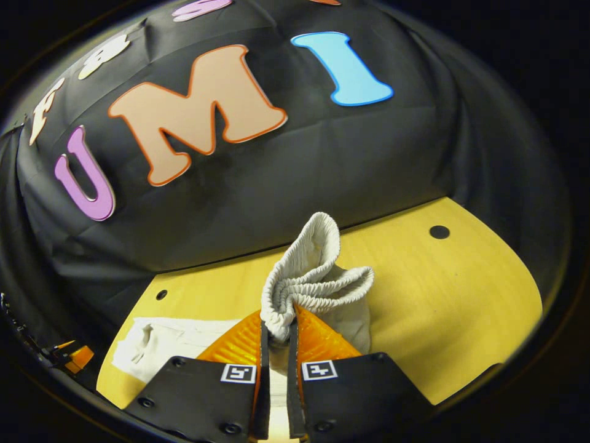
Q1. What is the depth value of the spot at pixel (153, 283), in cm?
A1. I'd say 59.2 centimeters.

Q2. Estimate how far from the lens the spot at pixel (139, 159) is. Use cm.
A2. The camera is 35.5 centimeters from the spot at pixel (139, 159).

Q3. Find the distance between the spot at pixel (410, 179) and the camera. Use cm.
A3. About 49.6 centimeters from the camera.

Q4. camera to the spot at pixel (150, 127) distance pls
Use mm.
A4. Maybe 327 millimeters.

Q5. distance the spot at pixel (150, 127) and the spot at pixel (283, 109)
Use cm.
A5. Roughly 32.8 centimeters.

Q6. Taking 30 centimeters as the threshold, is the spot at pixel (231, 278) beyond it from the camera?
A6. Yes

